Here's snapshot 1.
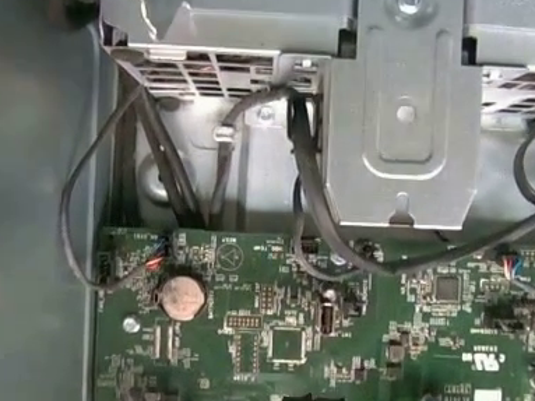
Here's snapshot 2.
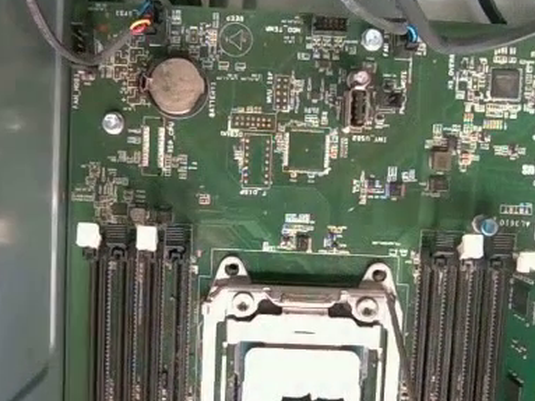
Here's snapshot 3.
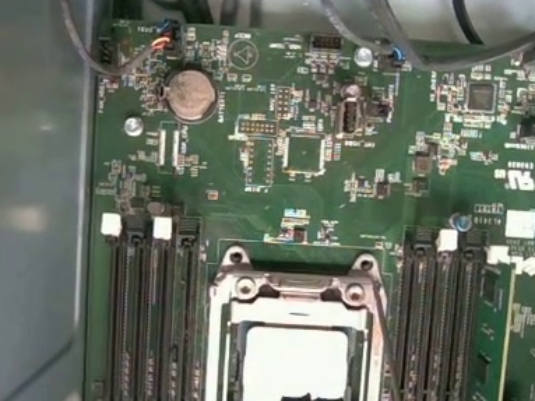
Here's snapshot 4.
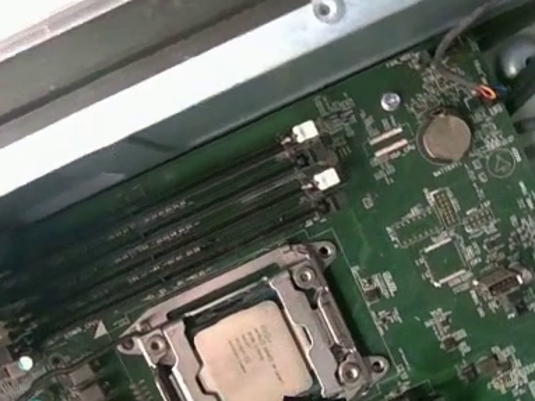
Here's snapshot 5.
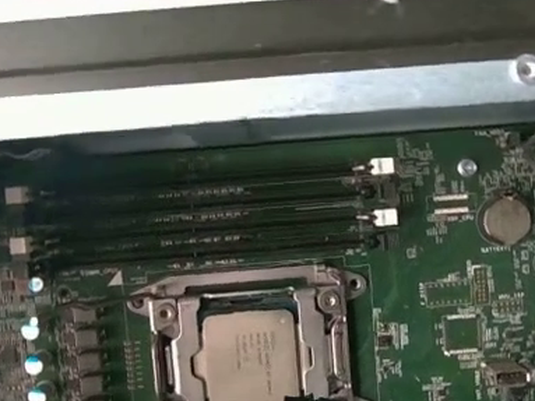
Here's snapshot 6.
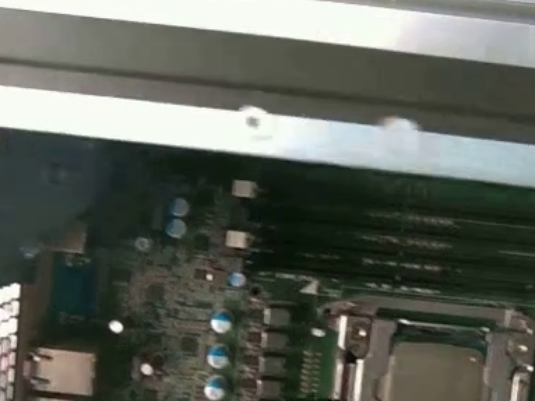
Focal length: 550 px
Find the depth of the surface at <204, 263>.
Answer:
241 millimeters
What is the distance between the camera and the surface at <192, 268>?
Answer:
242 millimeters
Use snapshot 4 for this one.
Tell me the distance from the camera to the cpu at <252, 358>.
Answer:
236 millimeters
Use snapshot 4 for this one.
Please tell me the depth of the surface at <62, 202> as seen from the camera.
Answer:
237 millimeters
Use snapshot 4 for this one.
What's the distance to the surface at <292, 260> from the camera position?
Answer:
240 millimeters
